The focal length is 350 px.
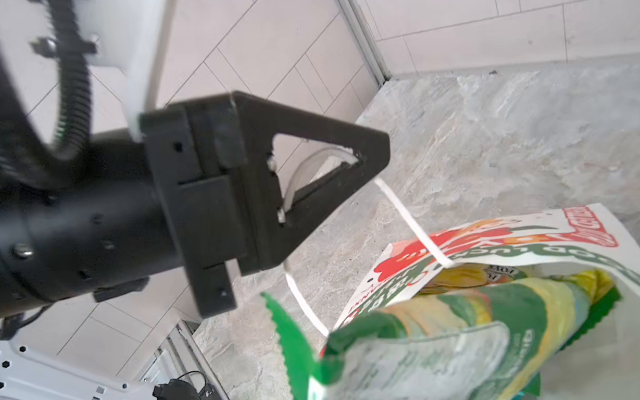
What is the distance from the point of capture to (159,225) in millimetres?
123

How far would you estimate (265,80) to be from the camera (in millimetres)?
780

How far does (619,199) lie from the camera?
412 millimetres

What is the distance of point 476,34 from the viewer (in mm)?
702

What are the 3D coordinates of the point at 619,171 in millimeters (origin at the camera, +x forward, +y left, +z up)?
(432, -351, 27)

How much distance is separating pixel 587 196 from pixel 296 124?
43.9 cm

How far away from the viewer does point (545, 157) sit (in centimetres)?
50.2

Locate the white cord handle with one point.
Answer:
[405, 215]

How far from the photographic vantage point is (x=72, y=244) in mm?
115

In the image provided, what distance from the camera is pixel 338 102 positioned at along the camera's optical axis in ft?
2.923

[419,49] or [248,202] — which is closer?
[248,202]

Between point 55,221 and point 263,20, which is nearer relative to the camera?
point 55,221

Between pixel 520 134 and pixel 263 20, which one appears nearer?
pixel 520 134

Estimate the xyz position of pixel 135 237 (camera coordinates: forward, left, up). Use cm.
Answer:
(12.2, 6.5, -1.3)

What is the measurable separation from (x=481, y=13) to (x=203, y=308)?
719 mm

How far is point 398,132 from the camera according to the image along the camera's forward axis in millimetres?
734

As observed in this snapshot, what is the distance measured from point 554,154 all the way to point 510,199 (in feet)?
0.267

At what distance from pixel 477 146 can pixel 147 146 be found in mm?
575

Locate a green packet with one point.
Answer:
[422, 380]
